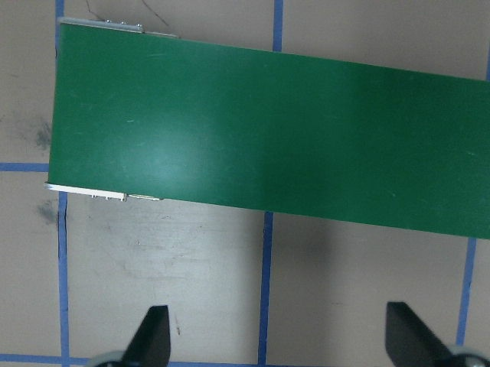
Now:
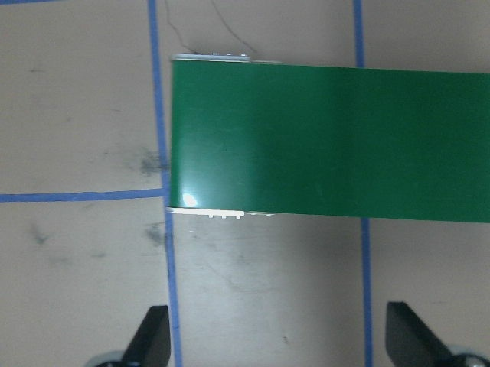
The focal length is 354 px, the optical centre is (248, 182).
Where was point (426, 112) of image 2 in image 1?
[324, 103]
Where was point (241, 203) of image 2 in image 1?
[122, 183]
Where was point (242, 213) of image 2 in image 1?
[122, 196]
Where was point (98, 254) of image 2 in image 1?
out of view
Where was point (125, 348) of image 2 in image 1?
[9, 328]
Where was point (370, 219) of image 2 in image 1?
[273, 213]
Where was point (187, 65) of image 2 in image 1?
[73, 29]
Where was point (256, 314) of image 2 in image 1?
[148, 303]
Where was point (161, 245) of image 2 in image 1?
[53, 223]
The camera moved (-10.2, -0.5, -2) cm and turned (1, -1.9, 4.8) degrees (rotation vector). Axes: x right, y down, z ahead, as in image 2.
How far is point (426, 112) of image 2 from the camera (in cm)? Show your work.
In image 1: (324, 103)
Lens distortion: small
Without the rotation = (324, 103) rotated by (-1, 1.9, -4.8) degrees = (329, 102)
Shift in x = 329 − 426 = -97 px
Pixels from centre = 329 − 248 = 81 px
Depth = (focal length × move right − pixels from centre × move ahead) ÷ shift = (354 × (-10.2) − 81 × (-2)) ÷ (-97) = (-3610.8 − (-162)) ÷ (-97) = -3448.8 ÷ (-97) = 35.6 cm
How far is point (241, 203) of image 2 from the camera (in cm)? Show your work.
In image 1: (122, 183)
Lens distortion: small
Without the rotation = (122, 183) rotated by (-1, 1.9, -4.8) degrees = (136, 199)
Shift in x = 136 − 241 = -105 px
Pixels from centre = 136 − 248 = -112 px
Depth = (focal length × move right − pixels from centre × move ahead) ÷ shift = (354 × (-10.2) − (-112) × (-2)) ÷ (-105) = (-3610.8 − 224) ÷ (-105) = -3834.8 ÷ (-105) = 36.5 cm
